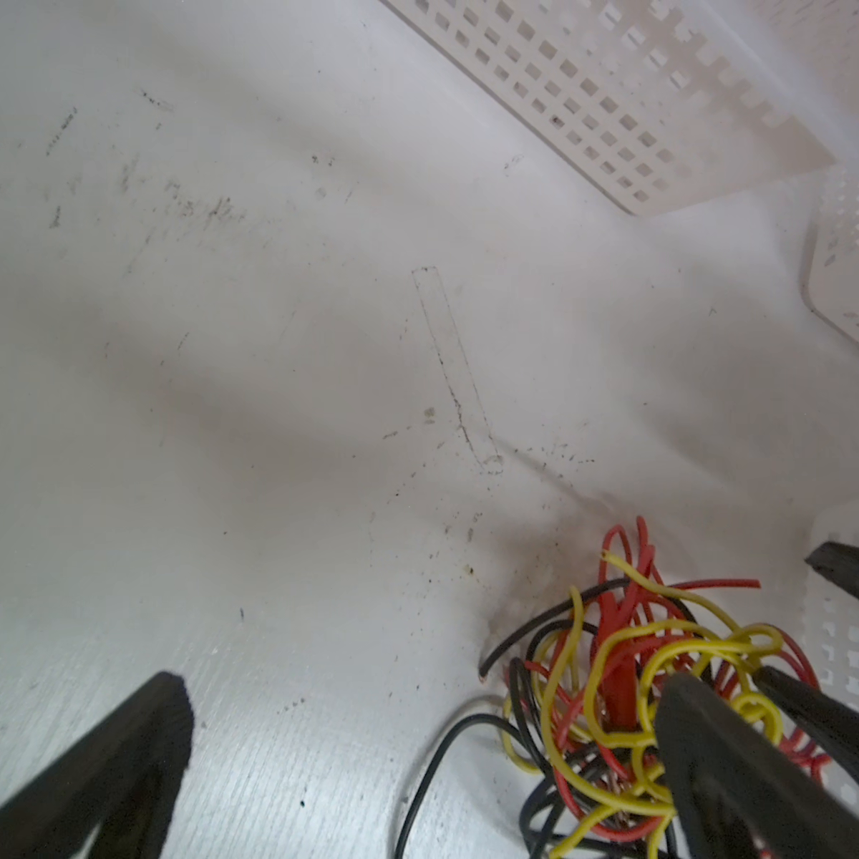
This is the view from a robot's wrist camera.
What about the white basket at pixel x=691, y=99, within 10cm of the jaw tips?
Answer: No
